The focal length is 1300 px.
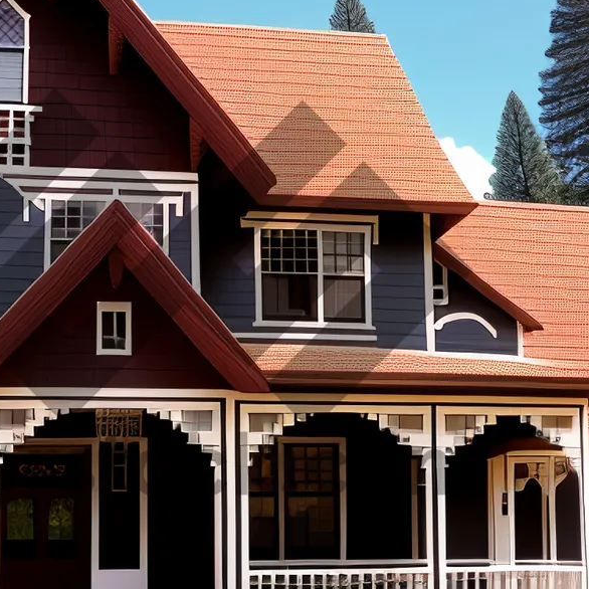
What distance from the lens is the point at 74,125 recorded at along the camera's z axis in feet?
62.4

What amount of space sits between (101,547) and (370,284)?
582cm

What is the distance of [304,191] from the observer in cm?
2032

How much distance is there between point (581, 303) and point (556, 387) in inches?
296

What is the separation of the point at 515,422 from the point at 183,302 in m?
7.14

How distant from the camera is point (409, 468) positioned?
21003 mm

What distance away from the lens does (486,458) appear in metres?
21.7

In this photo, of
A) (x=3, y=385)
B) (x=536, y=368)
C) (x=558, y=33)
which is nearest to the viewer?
(x=3, y=385)

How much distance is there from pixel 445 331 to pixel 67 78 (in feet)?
24.1

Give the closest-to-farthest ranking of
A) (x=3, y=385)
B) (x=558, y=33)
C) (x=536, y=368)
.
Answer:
(x=3, y=385), (x=536, y=368), (x=558, y=33)

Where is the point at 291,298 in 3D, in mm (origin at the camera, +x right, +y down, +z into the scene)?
(-44, 54, 20407)

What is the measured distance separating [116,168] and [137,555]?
225 inches

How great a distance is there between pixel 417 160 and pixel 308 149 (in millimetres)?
1841

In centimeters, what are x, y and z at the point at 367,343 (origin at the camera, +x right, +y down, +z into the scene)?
(112, 75, 2035)

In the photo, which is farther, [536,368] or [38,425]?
[536,368]

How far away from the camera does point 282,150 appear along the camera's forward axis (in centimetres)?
2138

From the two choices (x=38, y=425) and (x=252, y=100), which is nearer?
(x=38, y=425)

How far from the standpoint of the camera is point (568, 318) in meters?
25.9

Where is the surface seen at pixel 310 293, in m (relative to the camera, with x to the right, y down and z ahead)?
(0.24, -0.01, 20.49)

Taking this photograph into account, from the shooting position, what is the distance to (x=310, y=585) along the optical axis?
18.3 m

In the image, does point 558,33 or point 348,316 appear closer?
point 348,316

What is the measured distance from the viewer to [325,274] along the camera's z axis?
20.6 metres

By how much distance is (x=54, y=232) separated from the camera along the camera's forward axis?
1880cm
